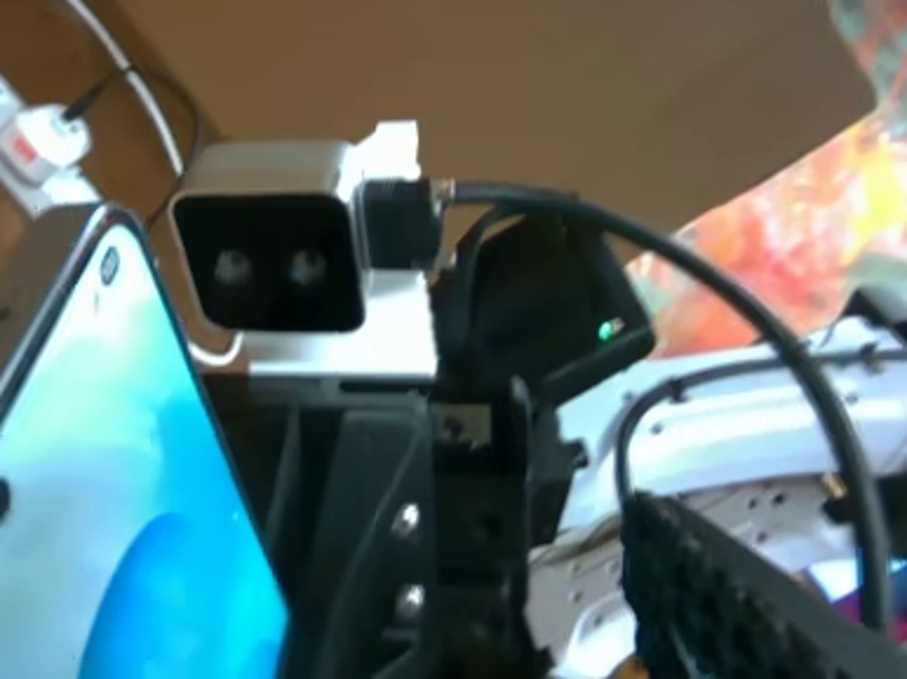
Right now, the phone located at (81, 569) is 3.4 centimeters from the gripper tips.
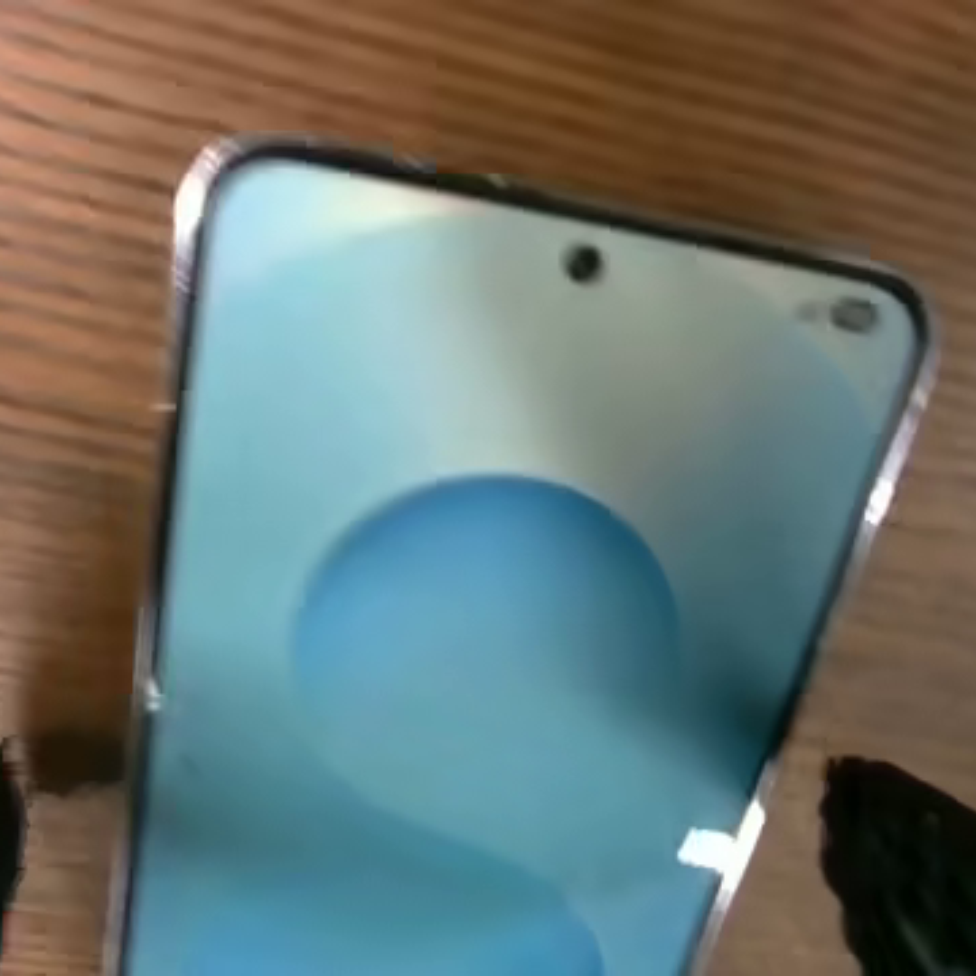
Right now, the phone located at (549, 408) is 4.4 centimeters from the gripper tips.
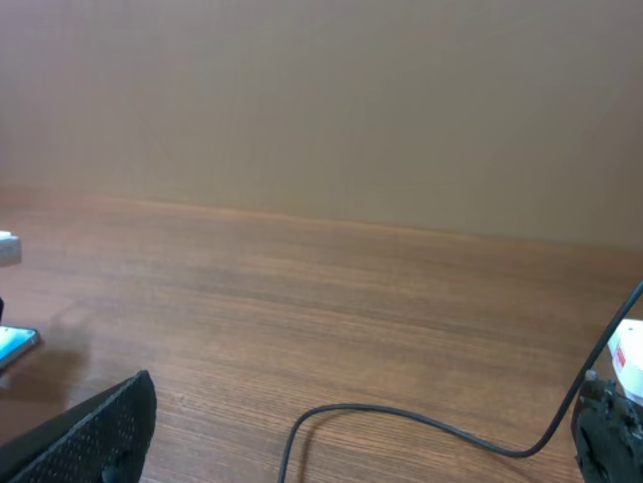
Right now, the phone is 43.5 centimeters from the gripper tips.
